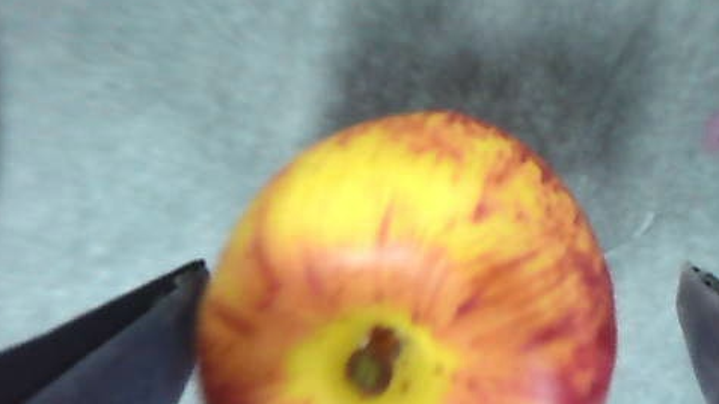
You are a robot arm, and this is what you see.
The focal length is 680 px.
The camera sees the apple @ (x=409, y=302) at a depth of 10 cm.
